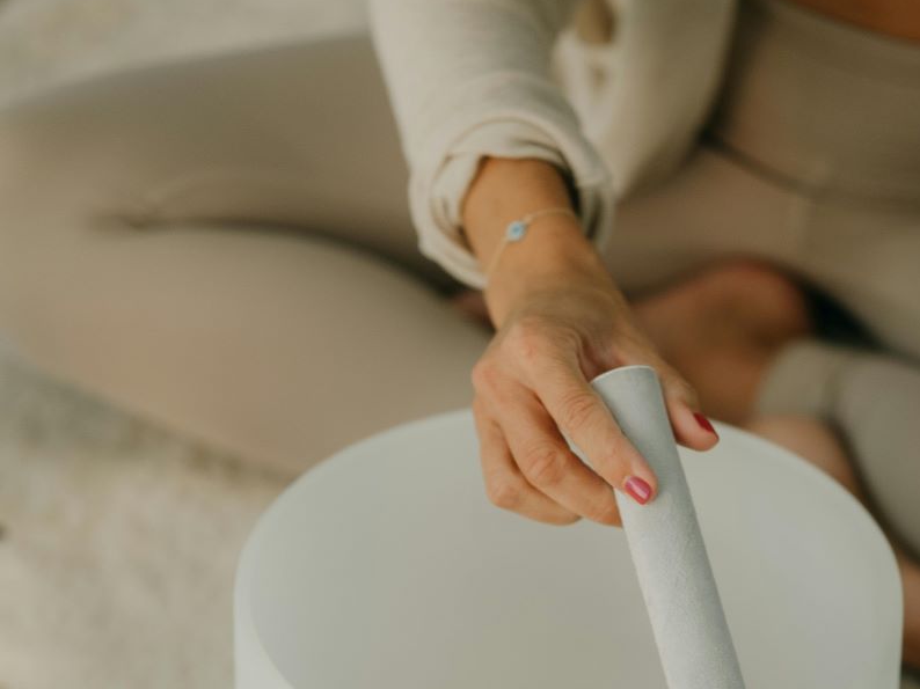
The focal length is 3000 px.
> Does the width of the rolled-up sleeve cuff exceed 55 millimetres?
[a] No
[b] Yes
[b] Yes
> What's the z-distance of the white suede mallet from the camera?
[a] 11229 millimetres
[b] 1103 millimetres
[c] 2390 millimetres
[d] 5181 millimetres
[b] 1103 millimetres
